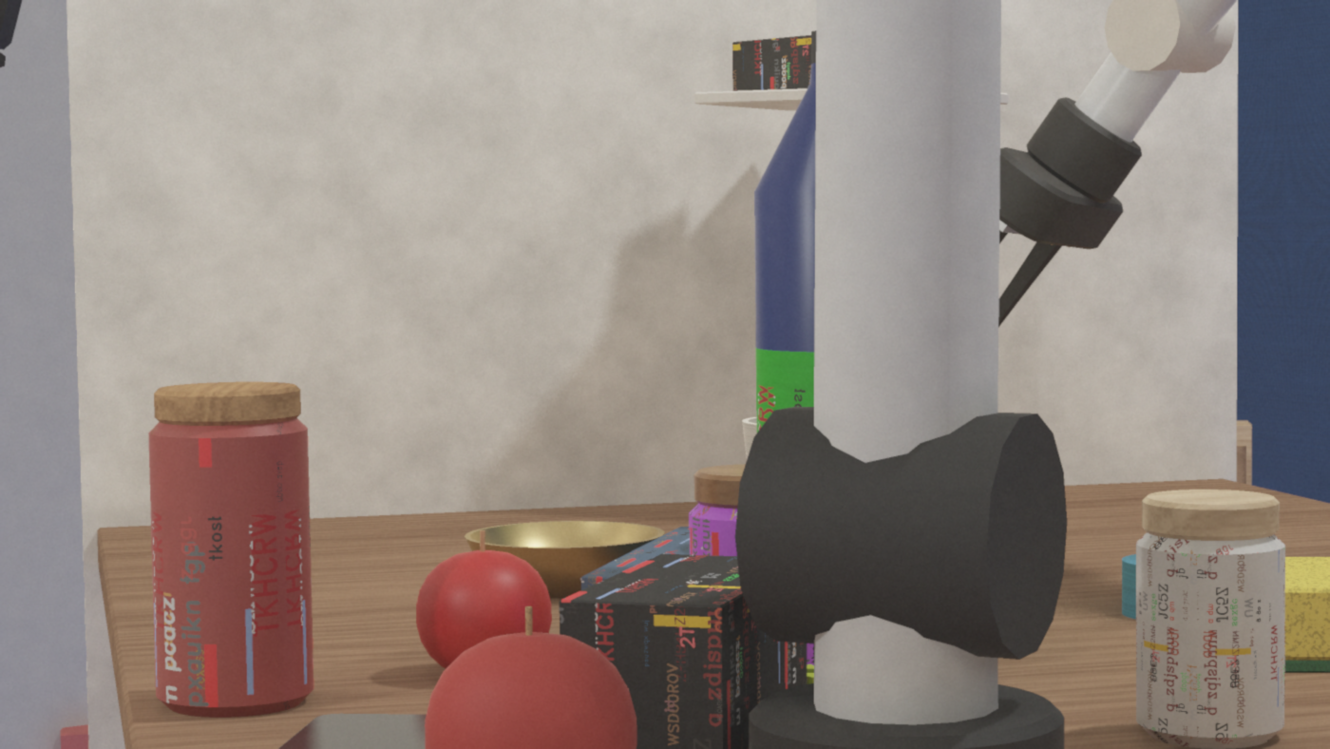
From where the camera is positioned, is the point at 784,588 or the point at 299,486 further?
the point at 299,486

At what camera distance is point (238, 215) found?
179.6 cm

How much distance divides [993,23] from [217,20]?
3.183ft

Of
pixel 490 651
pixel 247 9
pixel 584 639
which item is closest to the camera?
pixel 490 651

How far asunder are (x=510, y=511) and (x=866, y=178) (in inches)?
37.91

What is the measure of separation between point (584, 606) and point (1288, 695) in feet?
1.180

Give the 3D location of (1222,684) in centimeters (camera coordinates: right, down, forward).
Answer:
(22.9, 12.7, 102.4)

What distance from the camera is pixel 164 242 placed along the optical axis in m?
1.785

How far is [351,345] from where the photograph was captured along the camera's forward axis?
71.72 inches

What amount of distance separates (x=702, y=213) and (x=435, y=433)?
0.853 feet

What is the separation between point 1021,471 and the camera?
92.1cm

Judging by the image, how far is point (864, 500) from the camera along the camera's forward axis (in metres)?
0.913

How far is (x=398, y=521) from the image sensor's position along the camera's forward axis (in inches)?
70.83

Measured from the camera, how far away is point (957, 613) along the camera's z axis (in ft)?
2.967

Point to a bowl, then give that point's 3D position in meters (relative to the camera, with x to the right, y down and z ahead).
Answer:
(565,561), at (-0.056, 0.106, 1.413)

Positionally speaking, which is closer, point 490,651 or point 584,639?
point 490,651

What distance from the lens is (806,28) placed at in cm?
188.9

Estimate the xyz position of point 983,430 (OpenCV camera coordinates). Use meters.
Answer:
(0.117, 0.020, 0.915)
